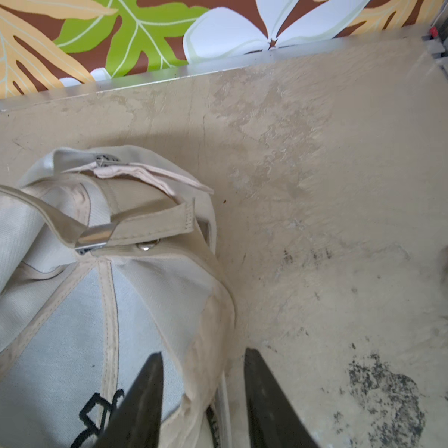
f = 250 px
Input: How far away from the fingertips is the strap at (151, 227)? Tell me briefly.
Output: Right now, the strap at (151, 227) is 0.063 meters from the gripper tips.
Input: How far away from the fingertips is the metal buckle at (94, 237)? Tell me briefly.
Output: Right now, the metal buckle at (94, 237) is 0.082 meters from the gripper tips.
